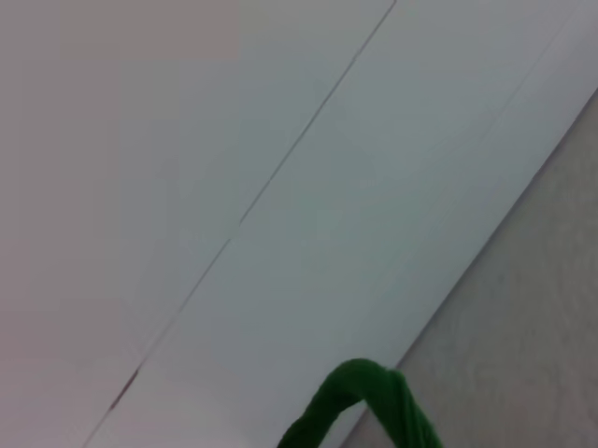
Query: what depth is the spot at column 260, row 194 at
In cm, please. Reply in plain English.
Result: I'd estimate 48.2 cm.
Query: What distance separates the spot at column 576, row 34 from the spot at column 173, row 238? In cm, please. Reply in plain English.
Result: Approximately 68.2 cm.
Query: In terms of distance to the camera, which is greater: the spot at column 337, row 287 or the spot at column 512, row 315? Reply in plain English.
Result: The spot at column 512, row 315 is farther.
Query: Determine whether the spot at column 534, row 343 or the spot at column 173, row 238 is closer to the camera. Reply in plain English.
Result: The spot at column 173, row 238, by the look of it.
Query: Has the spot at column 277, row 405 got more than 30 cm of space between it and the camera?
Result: yes
